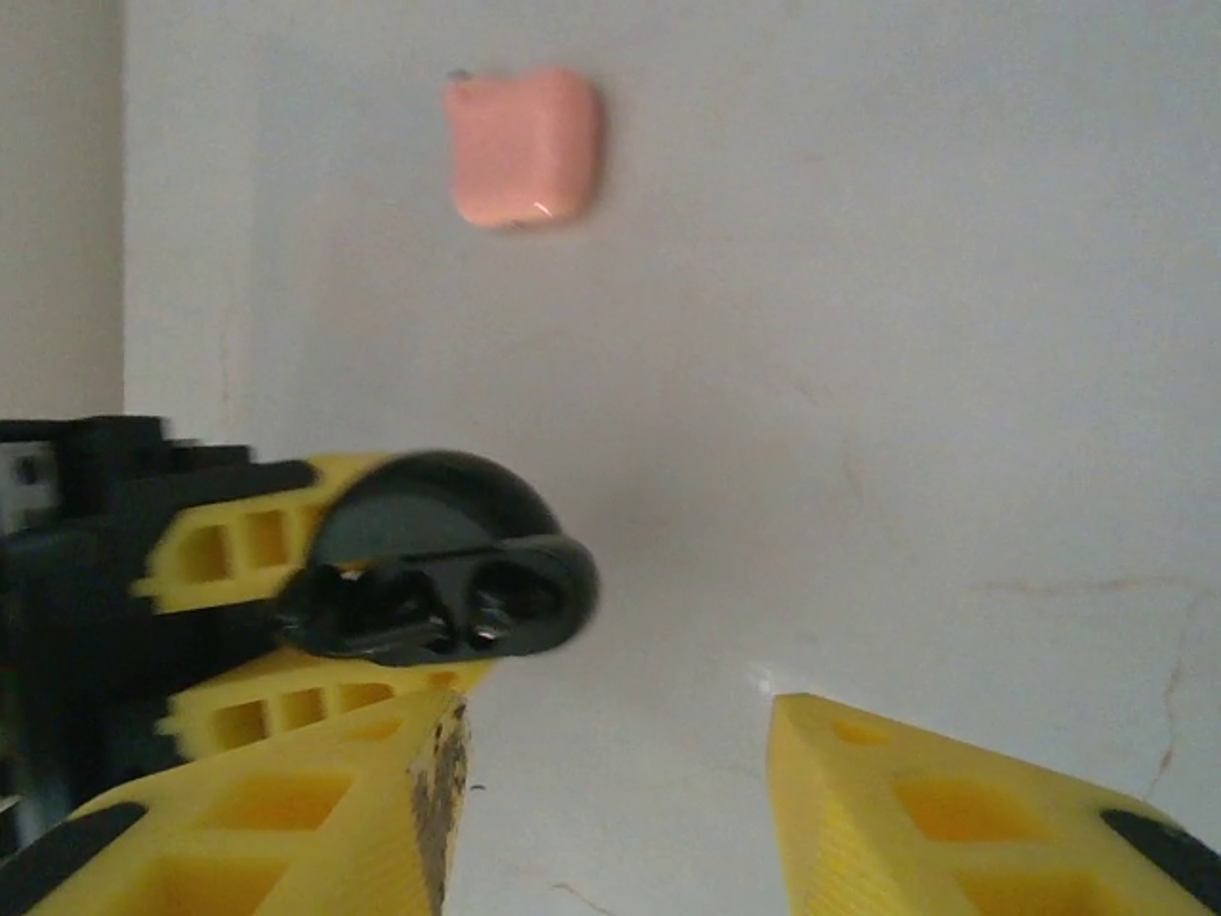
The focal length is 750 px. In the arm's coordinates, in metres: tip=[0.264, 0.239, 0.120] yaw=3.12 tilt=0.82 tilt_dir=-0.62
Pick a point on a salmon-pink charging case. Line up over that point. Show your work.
Salmon-pink charging case: at (523, 147)
Spot straight below the gripper: (925, 589)
Gap right in the picture: about -0.114 m
Gap up in the picture: about 0.122 m
Picture right, in the arm's axes = (cos(yaw), sin(yaw)) = (cos(3.12), sin(3.12)) = (-1.000, 0.022)
Picture up, in the arm's axes = (-sin(yaw), cos(yaw)) = (-0.022, -1.000)
Move = gap right * picture right + gap up * picture up = -0.114 * (-1.000, 0.022) + 0.122 * (-0.022, -1.000) = (0.111, -0.125) m
New position = tip + move = (0.264, 0.239) + (0.111, -0.125) = (0.375, 0.114) m
Distance to move = sqrt(0.111^2 + (-0.125)^2) = 0.167 m
Lined up before the move (within 0.02 m)? 0.167 >= 0.02, so no
